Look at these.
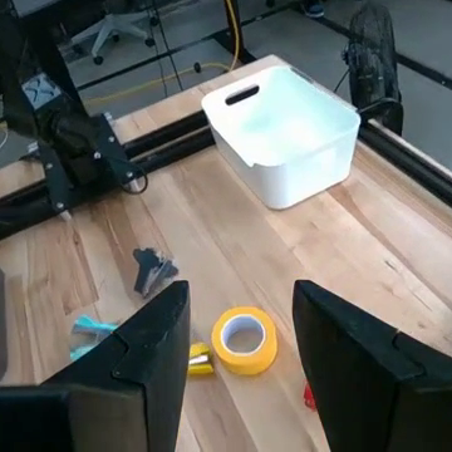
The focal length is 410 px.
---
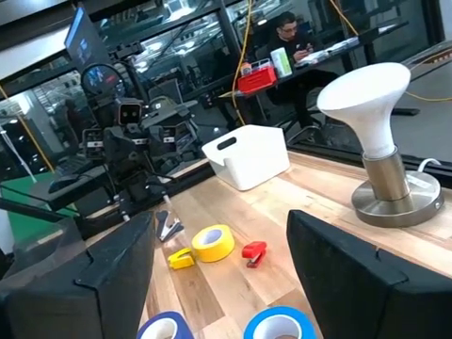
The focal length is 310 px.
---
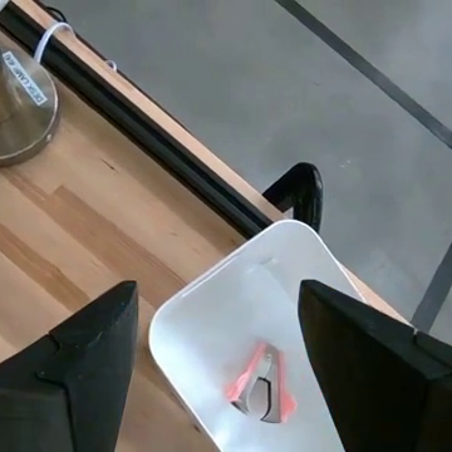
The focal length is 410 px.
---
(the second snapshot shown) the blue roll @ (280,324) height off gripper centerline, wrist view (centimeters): down by 17
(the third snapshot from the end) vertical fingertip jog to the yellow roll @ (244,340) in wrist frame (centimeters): down by 19
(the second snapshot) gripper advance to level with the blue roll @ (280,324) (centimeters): 11
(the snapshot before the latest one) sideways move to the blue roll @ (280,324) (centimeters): right by 6
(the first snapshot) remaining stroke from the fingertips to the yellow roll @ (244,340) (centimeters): 24
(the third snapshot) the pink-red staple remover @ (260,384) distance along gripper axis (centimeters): 15
